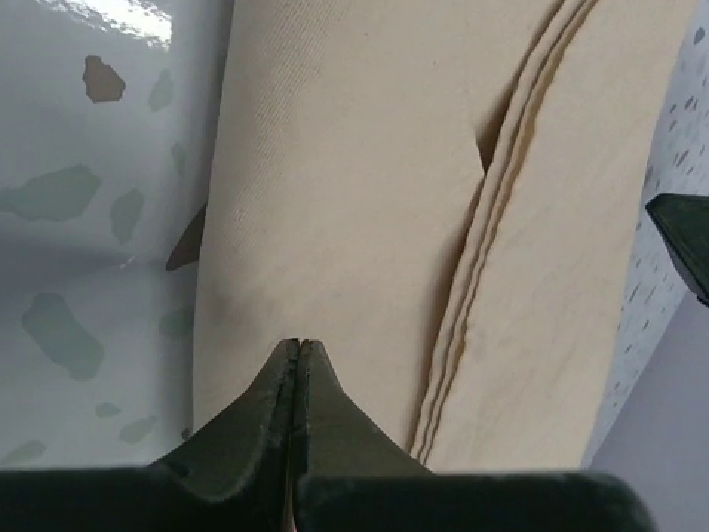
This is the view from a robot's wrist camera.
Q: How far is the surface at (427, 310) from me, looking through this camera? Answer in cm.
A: 22.6 cm.
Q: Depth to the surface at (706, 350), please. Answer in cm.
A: 80.6 cm.
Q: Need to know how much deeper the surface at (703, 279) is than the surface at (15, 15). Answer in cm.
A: 22.6 cm.
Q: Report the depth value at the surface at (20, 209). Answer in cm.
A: 12.2 cm.
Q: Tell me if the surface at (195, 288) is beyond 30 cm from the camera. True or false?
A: False.
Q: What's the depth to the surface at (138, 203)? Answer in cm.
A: 14.2 cm.
